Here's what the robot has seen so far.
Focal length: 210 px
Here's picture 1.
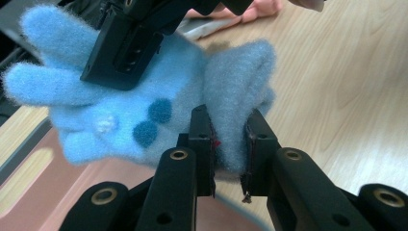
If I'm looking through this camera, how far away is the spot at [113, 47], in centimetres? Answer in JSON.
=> {"value_cm": 9}
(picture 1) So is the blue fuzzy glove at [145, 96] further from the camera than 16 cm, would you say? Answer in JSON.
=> {"value": false}
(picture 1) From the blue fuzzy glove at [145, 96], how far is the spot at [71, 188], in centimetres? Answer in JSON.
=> {"value_cm": 24}
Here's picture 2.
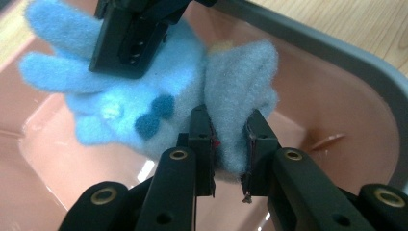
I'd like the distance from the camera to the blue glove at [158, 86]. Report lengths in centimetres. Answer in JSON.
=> {"value_cm": 10}
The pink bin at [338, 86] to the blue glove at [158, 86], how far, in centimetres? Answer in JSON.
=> {"value_cm": 9}
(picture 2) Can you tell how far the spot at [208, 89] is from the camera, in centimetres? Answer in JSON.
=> {"value_cm": 10}
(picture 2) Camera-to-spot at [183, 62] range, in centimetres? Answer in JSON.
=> {"value_cm": 10}
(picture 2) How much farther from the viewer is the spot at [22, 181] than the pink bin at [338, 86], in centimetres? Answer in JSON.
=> {"value_cm": 7}
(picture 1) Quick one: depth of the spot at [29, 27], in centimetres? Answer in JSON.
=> {"value_cm": 8}
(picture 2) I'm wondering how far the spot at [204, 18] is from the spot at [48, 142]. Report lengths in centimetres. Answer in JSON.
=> {"value_cm": 19}
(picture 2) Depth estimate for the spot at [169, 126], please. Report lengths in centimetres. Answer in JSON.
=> {"value_cm": 9}
